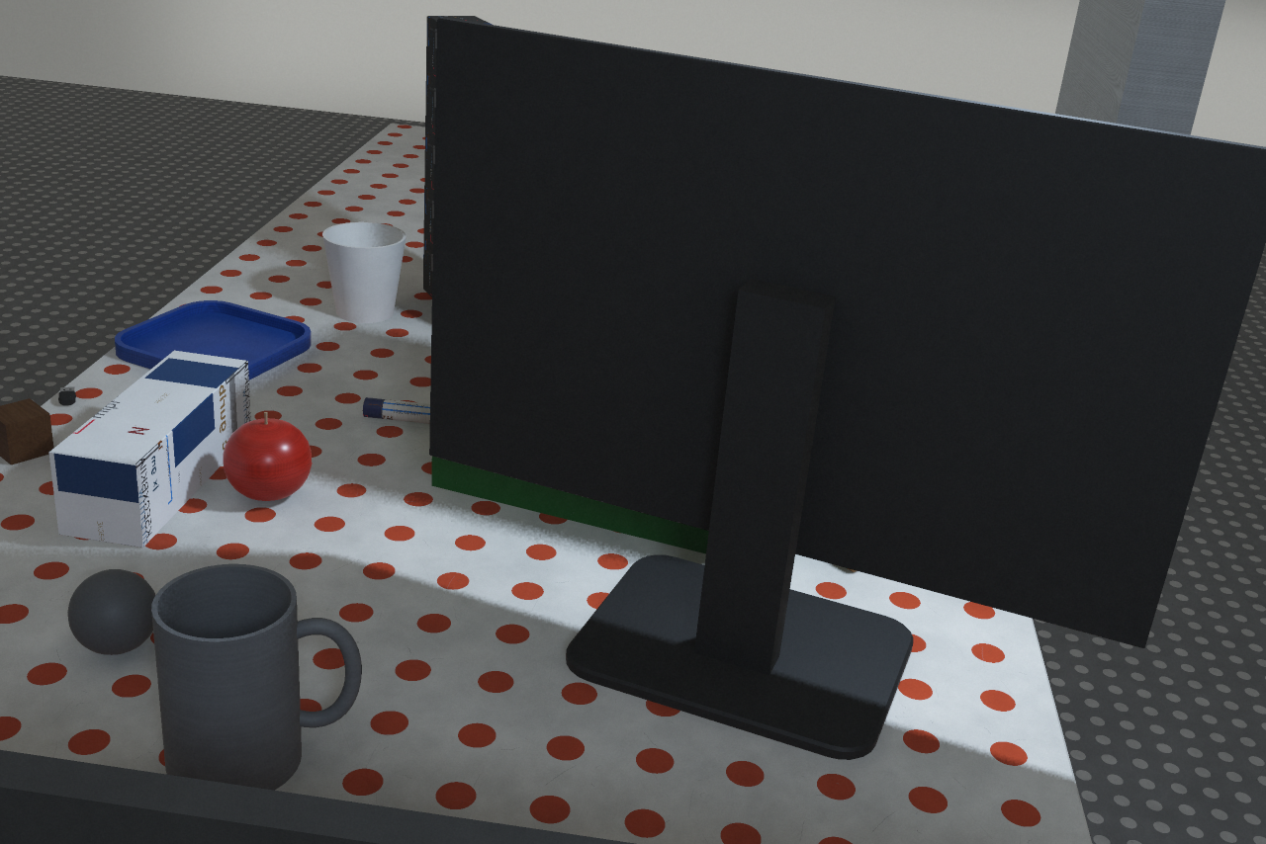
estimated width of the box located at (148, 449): 0.096 m
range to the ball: 0.874 m
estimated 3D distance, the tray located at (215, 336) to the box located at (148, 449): 0.392 m
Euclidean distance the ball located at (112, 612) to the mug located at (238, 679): 0.170 m
